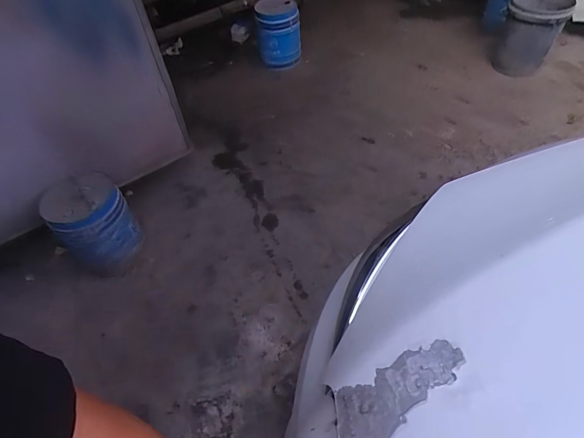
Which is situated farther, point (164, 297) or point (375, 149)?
point (375, 149)

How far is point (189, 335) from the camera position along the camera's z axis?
4.581 feet

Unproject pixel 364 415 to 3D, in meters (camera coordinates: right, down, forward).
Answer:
(0.080, 0.218, 0.412)

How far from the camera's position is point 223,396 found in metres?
1.23

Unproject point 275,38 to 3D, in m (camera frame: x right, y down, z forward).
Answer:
(-0.090, -1.011, 2.082)

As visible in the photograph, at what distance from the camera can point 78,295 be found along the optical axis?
4.906 ft

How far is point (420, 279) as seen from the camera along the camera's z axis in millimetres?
503

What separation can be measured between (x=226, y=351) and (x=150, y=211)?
30.71 inches

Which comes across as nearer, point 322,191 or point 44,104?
point 44,104

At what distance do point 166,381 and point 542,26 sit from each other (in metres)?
2.43

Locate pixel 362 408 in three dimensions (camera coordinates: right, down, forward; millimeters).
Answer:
(79, 213, 417)

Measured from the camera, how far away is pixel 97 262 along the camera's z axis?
1536mm

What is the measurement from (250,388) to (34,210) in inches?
40.42

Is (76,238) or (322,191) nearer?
(76,238)

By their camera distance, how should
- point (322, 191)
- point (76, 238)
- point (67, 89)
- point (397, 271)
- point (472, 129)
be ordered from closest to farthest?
1. point (397, 271)
2. point (67, 89)
3. point (76, 238)
4. point (322, 191)
5. point (472, 129)

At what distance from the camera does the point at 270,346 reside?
1325mm

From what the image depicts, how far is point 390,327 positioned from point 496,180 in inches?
11.72

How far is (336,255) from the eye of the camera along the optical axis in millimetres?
1586

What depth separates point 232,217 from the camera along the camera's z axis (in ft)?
5.53

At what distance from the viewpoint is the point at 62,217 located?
1320 millimetres

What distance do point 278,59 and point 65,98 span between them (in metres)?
1.31

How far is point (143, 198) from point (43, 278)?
0.53 meters

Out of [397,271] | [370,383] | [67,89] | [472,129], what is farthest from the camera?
[472,129]
